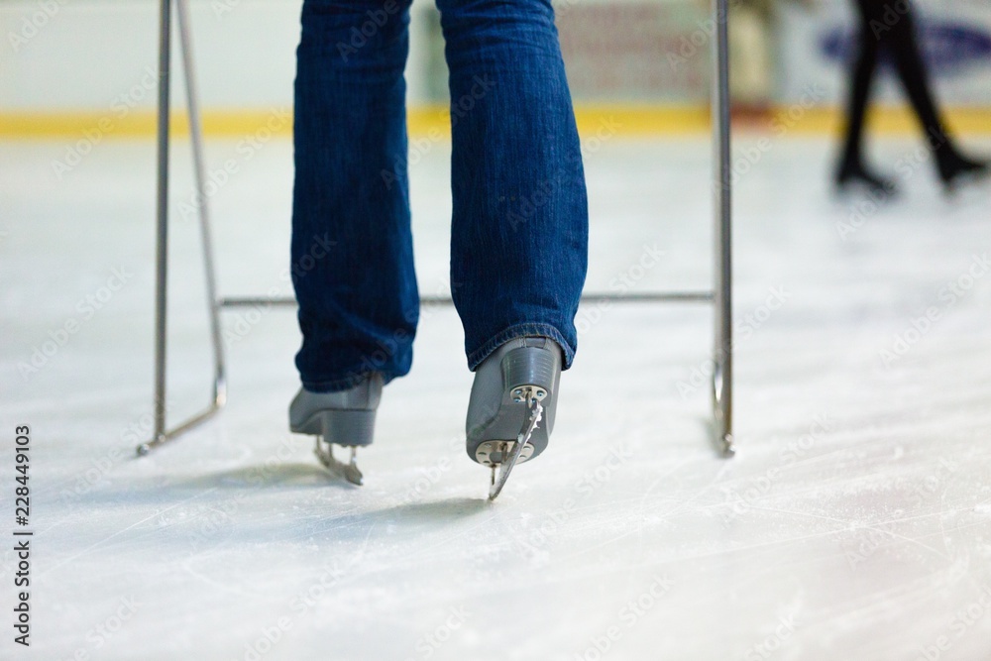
The range from the camera to the skate blade seen at (504, 467) is two hundred seven centimetres.
Going straight from the skate blade seen at (504, 467) to the ice skate seen at (512, 406) covers eighteen centimetres.
To grasp the ice skate seen at (512, 406), the gripper must open about ten centimetres.
